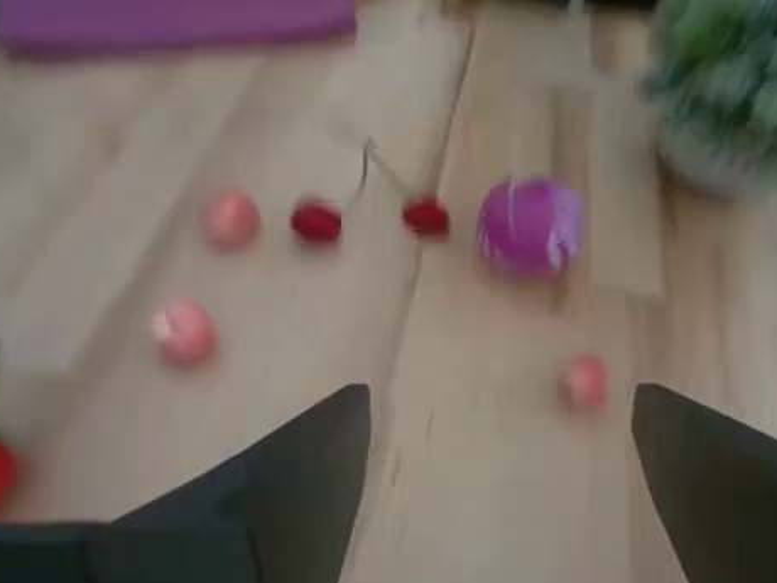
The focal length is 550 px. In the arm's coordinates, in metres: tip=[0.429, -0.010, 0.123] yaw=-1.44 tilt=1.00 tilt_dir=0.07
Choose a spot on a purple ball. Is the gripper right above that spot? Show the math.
Purple ball: pixel (532, 227)
Where the gripper would land: (454, 556)
Error right in the image: about 0.033 m
Error up in the image: about 0.143 m
Image right, in the arm's axes = (cos(yaw), sin(yaw)) = (cos(-1.44), sin(-1.44)) = (0.130, -0.991)
Image up, in the arm's axes = (-sin(yaw), cos(yaw)) = (0.991, 0.130)
Move = error right * image right + error up * image up = 0.033 * (0.130, -0.991) + 0.143 * (0.991, 0.130) = (0.146, -0.014) m
Target = tip + move = (0.429, -0.010) + (0.146, -0.014) = (0.575, -0.024) m
Length of the move = sqrt(0.146^2 + (-0.014)^2) = 0.147 m
Lined up (within 0.02 m)? 0.147 >= 0.02, so no
